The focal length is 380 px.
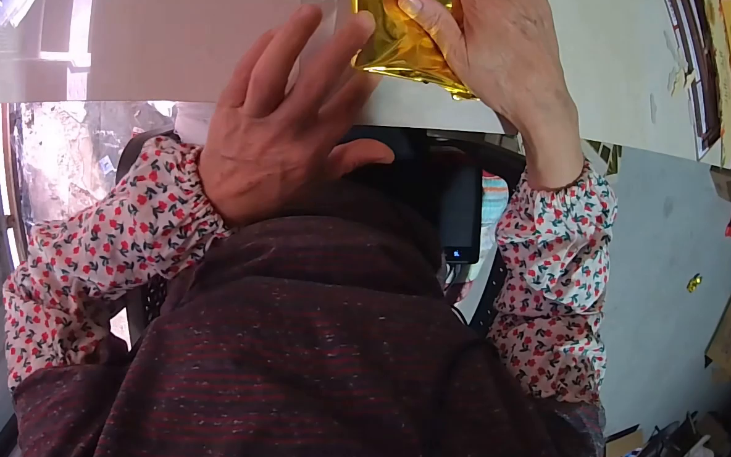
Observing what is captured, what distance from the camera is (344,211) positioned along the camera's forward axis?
395 millimetres

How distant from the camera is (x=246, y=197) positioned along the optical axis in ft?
0.737

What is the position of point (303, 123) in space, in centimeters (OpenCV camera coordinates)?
(-3.3, -5.6, 19.6)

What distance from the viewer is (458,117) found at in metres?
0.255

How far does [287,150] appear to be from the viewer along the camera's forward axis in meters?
0.202

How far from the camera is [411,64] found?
8.87 inches

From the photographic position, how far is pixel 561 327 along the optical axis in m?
0.285

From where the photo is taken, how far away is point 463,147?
0.597 meters

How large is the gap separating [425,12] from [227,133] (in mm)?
143

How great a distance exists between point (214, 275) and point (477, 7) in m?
0.298

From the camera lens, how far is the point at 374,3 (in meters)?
0.201

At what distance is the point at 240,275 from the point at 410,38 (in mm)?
229

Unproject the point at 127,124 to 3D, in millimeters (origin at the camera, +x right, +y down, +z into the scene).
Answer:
(-698, -293, 924)

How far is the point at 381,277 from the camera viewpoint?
338 millimetres

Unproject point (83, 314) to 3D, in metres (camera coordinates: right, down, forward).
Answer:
(-0.213, 0.076, 0.229)

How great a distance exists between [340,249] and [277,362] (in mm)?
124

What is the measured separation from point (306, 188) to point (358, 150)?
146 millimetres
